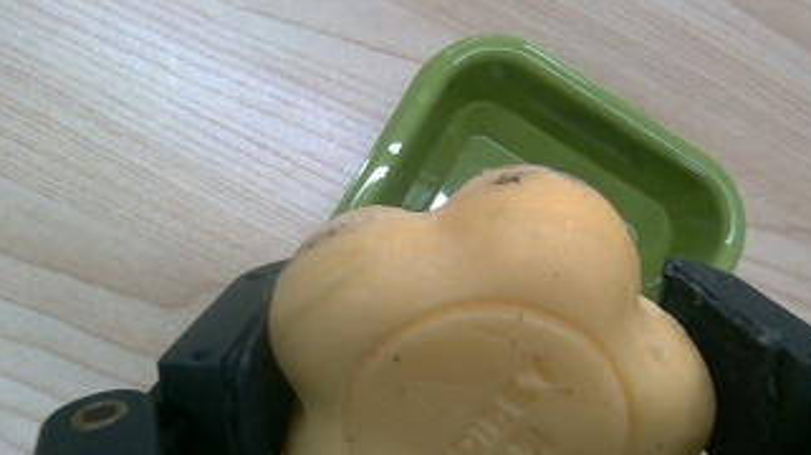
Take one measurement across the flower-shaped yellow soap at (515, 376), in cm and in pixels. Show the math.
Actual span: about 5.6 cm
Opposite edges: (286, 443), (681, 328)
Span in the image = sqrt((681 - 286)^2 + (443 - 328)^2) = 411 px
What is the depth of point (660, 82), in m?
0.175
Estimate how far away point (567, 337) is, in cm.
6.3
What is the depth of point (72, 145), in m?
0.154
